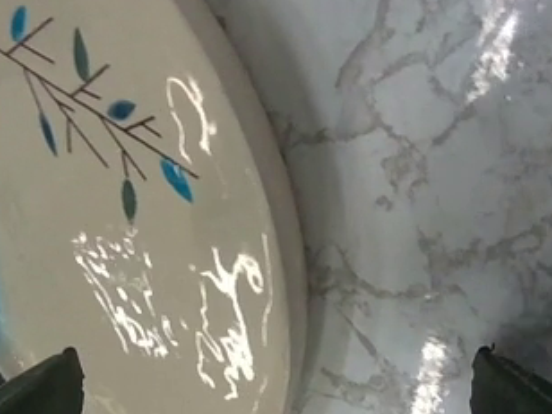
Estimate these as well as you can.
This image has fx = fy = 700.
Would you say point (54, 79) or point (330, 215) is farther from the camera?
Point (54, 79).

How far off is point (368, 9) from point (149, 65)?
6.0 cm.

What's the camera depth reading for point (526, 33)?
11.9 cm.

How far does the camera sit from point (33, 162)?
22.6 cm.

